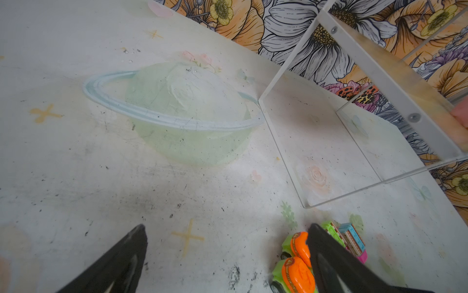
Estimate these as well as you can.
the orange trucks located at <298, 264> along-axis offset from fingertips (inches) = 1.2
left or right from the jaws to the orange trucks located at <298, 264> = right
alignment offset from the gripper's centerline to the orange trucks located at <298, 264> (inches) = right by 2.7 and down by 3.3
